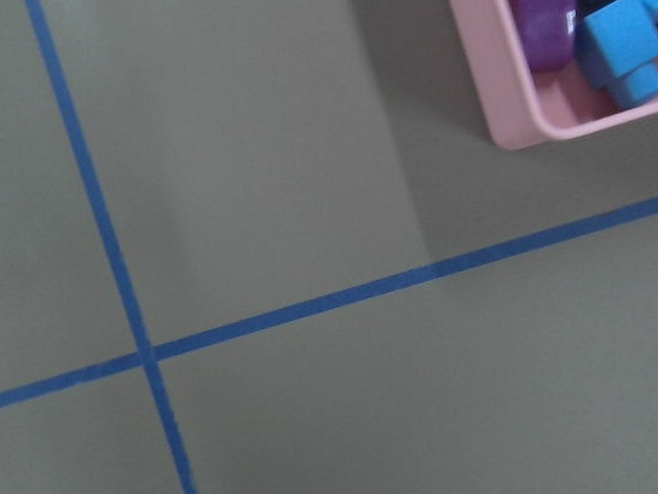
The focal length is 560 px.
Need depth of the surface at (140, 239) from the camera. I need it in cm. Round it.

36 cm.

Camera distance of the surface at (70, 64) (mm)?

363 mm.

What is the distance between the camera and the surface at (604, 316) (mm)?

352 mm.

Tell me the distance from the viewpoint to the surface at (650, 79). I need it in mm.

323 mm.

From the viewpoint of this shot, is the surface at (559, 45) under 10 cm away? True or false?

False.

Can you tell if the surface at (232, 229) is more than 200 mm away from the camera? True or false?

True.

